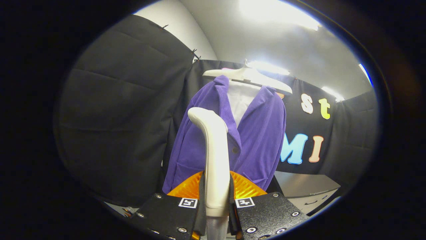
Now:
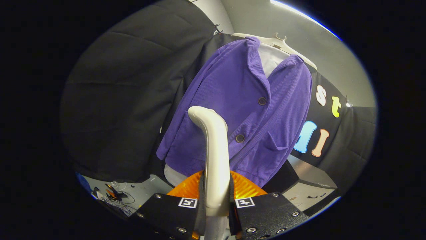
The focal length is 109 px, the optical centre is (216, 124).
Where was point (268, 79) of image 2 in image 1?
[238, 128]
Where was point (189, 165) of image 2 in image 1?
hidden
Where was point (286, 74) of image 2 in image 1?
[256, 115]
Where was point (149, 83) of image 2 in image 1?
[142, 126]
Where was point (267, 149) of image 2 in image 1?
hidden
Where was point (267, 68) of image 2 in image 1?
[237, 115]
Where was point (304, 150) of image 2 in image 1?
[299, 162]
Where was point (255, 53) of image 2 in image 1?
[225, 99]
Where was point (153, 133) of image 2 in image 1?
[155, 170]
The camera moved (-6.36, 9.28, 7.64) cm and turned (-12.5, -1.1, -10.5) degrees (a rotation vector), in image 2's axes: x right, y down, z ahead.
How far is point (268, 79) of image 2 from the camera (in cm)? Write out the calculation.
Same point in image 1: (238, 128)
Lens distortion: too large to triangulate
Estimated depth ≈ 25.2 cm
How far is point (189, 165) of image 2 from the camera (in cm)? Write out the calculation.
Same point in image 1: hidden, so can't triangulate
Estimated depth ≈ 30.1 cm
